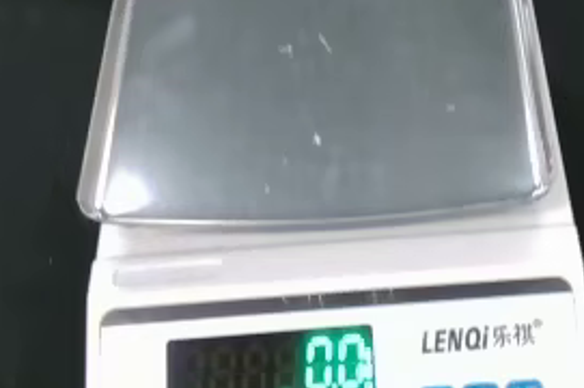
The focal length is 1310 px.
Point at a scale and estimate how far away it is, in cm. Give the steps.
Pixel: (332, 233)
Edges: (99, 237), (570, 201)
Size in the image = sqrt((570 - 99)**2 + (237 - 201)**2) = 472 px
Physical size ~ 18.3 cm
Distance from the camera = focal length * physical size / size in the image = 1310 * 18.3 / 472 = 50.8 cm
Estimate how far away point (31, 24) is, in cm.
68.0
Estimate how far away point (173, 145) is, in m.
0.523
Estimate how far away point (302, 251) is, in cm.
50.3
